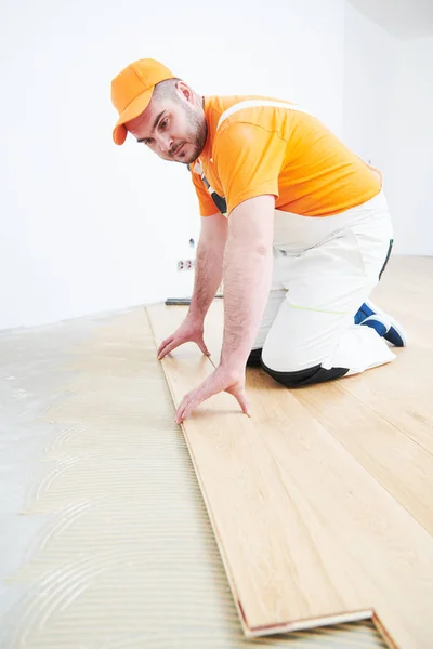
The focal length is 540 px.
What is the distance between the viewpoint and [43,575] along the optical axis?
0.93 m

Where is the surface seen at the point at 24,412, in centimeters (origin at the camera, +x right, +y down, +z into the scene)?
(-61, 28, 169)

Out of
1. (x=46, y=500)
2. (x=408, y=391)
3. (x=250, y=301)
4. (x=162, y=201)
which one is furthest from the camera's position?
(x=162, y=201)

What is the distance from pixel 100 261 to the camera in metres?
3.23

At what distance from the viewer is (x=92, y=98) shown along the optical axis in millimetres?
3047

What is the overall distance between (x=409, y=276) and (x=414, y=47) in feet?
11.2

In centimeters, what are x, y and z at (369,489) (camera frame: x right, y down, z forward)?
(33, 35, 115)

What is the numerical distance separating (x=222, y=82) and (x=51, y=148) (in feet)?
4.77

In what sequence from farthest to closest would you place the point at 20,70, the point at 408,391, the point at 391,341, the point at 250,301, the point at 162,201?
the point at 162,201 > the point at 20,70 > the point at 391,341 > the point at 408,391 > the point at 250,301

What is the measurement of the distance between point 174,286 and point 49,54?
1.59 m

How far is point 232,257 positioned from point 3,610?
3.11 ft

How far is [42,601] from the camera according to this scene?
87 cm

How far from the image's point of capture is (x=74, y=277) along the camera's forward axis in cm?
310

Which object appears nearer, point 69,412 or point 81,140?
point 69,412

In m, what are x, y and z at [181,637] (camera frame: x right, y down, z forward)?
(-0.05, 0.46, 0.79)

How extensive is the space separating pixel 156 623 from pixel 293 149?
1.33 meters

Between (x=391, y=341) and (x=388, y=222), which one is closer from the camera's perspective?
(x=388, y=222)

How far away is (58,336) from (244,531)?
191 centimetres

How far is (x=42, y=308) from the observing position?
2.97 metres

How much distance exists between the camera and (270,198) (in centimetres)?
142

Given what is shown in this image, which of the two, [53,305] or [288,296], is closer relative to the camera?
[288,296]

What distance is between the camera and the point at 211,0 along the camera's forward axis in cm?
360

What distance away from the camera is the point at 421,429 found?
1461mm
